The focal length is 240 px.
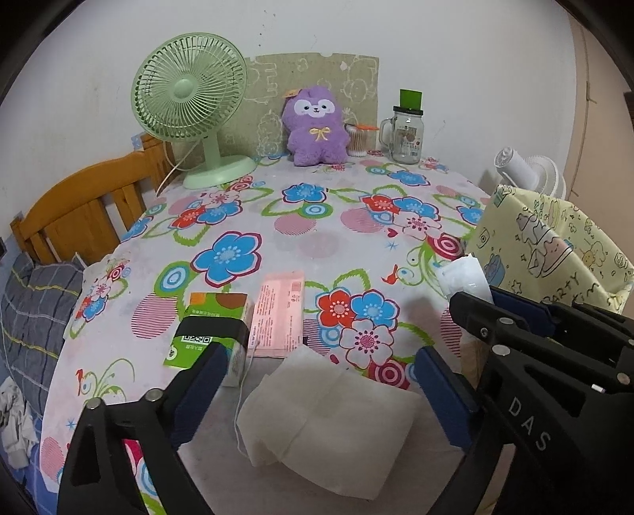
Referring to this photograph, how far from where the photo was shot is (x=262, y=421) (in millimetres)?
113

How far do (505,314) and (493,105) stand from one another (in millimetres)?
896

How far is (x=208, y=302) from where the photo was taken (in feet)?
0.57

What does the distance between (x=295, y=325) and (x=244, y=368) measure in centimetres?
5.0

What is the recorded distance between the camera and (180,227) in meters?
0.32

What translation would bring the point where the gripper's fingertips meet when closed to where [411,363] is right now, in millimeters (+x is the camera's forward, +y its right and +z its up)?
(31, 68, -29)

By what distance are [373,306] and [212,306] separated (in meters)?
0.13

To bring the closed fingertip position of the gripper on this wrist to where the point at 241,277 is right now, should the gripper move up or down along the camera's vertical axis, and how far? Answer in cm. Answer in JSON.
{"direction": "up", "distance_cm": 3.5}

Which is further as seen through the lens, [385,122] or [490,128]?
[490,128]

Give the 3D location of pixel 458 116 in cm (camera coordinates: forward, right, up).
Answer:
(55.0, 43.5, 50.4)

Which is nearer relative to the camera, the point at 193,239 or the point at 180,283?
the point at 180,283

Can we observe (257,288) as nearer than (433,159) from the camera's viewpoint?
Yes

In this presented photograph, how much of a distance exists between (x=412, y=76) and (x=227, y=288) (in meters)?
0.71

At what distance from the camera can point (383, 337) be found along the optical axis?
0.589ft

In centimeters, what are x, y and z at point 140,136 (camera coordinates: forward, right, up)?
(43.6, -47.7, 37.3)

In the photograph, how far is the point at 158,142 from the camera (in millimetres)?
444

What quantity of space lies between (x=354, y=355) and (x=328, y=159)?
1.450 ft

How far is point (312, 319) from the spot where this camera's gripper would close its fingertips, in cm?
6.5

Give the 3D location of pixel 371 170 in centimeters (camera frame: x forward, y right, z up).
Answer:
(46.3, 10.7, 22.0)

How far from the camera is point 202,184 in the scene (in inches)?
17.04

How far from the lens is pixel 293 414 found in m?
0.12

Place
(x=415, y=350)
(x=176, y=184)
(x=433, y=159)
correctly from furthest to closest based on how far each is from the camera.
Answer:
(x=433, y=159)
(x=176, y=184)
(x=415, y=350)

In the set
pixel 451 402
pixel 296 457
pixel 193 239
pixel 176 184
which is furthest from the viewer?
pixel 176 184

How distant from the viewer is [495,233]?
0.18 meters

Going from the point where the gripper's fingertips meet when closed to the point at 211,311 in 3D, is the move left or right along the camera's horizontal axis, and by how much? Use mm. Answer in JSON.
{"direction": "left", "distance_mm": 81}

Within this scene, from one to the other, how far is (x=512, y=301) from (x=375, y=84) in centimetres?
64.7

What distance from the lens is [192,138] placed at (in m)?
0.35
